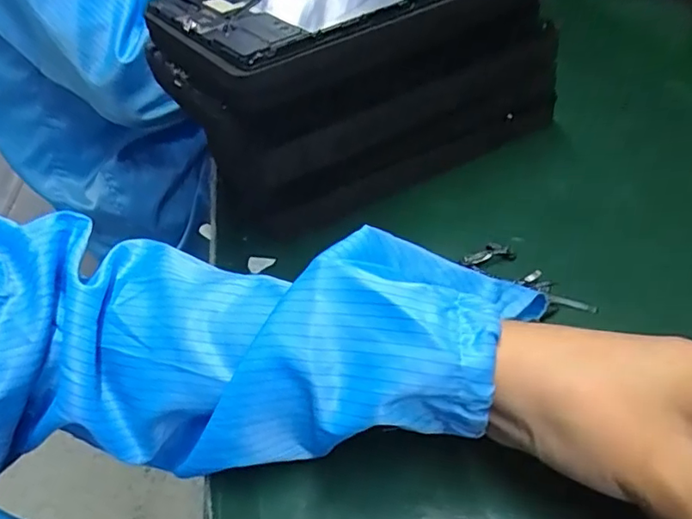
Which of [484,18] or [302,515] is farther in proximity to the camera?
[484,18]

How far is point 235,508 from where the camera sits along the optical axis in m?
0.254

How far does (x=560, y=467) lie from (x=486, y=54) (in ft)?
0.912

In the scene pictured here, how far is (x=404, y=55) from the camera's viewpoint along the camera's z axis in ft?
1.073

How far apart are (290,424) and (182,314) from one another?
0.070 meters

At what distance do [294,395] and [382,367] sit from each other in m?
0.043

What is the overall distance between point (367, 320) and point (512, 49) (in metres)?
0.270

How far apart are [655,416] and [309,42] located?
234mm

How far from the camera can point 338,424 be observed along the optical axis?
0.740ft

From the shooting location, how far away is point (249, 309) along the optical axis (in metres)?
0.255

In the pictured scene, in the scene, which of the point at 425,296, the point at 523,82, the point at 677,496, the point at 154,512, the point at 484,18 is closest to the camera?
the point at 677,496

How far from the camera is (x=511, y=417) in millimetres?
217

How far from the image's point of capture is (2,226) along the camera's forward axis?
27.5 cm

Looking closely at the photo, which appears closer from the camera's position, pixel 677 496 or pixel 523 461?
pixel 677 496

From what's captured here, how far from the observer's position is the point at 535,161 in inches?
17.02

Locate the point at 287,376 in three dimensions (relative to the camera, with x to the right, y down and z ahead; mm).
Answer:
(-24, 48, 231)

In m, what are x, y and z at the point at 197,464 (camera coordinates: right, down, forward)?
(-0.067, 0.093, 0.252)

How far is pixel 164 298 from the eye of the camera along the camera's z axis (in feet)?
0.867

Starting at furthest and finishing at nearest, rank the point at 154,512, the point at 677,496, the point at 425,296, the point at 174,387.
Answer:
the point at 154,512, the point at 174,387, the point at 425,296, the point at 677,496

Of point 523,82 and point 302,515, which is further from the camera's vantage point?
point 523,82

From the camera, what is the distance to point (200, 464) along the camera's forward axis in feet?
0.824

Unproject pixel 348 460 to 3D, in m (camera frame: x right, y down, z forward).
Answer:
(0.001, 0.097, 0.274)

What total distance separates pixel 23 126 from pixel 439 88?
1.894ft
